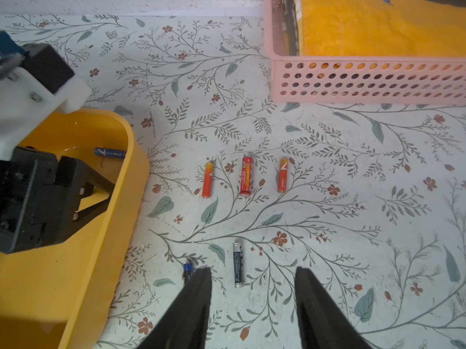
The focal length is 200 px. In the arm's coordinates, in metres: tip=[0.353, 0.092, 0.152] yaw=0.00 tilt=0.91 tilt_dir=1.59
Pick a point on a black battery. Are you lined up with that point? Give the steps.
Black battery: pixel (239, 264)
Going straight down, the gripper lands at: (255, 274)
Error right in the image ≈ -0.018 m
Error up in the image ≈ 0.009 m
Image right, in the arm's axes = (cos(yaw), sin(yaw)) = (cos(0.00), sin(0.00)) = (1.000, 0.000)
Image up, in the arm's axes = (-sin(yaw), cos(yaw)) = (0.000, 1.000)
Move = error right × image right + error up × image up = -0.018 × (1.000, 0.000) + 0.009 × (0.000, 1.000) = (-0.018, 0.009) m
New position = tip + move = (0.353, 0.092) + (-0.018, 0.009) = (0.335, 0.101) m
Distance to move = √((-0.018)² + 0.009²) = 0.02012 m
Lined up (within 0.02 m)? 0.02012 ≥ 0.02, so no
